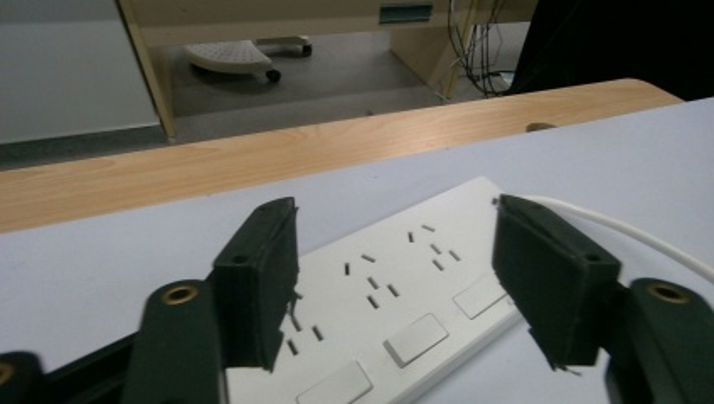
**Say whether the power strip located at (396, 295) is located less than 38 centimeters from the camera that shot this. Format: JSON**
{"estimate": true}

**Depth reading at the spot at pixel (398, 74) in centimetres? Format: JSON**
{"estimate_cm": 182.7}

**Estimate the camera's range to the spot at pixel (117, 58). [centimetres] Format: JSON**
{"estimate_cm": 109.4}

